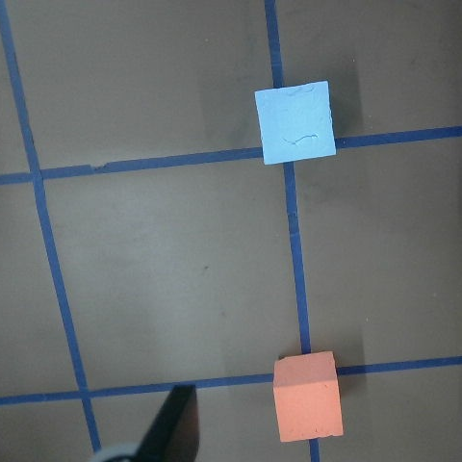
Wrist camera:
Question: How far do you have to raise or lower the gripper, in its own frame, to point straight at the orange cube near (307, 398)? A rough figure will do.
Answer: Go 5 inches down.

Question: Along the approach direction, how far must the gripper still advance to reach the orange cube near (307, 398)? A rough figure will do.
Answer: 10 inches along the approach axis.

